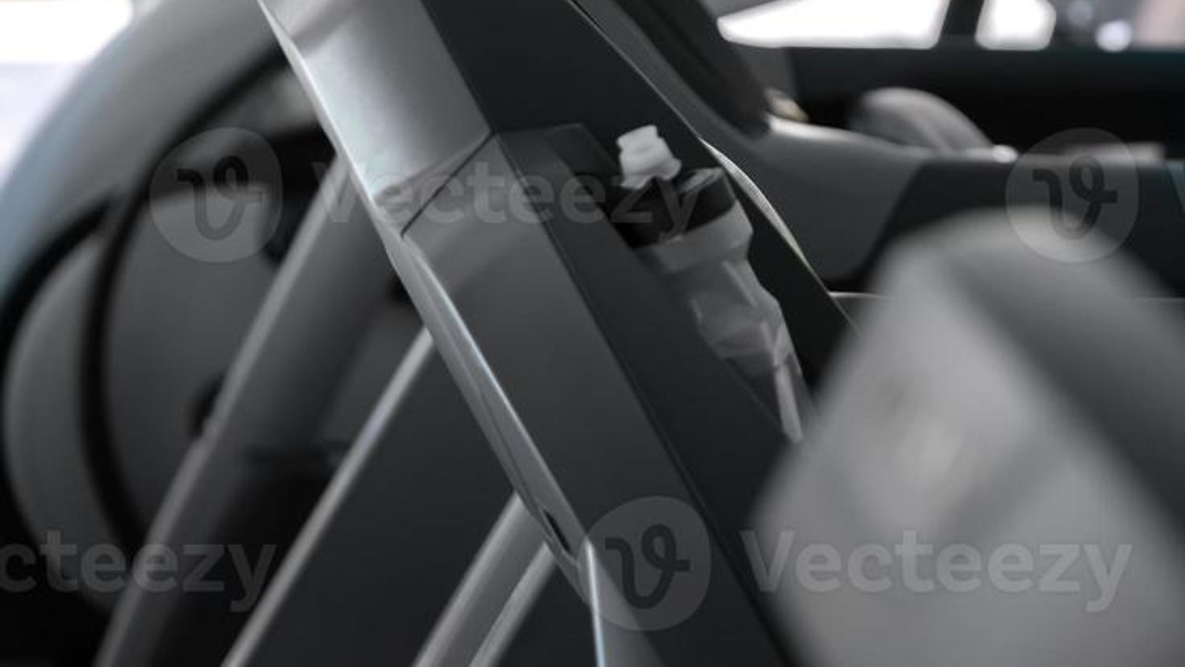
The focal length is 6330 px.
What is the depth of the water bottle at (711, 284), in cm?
277.8
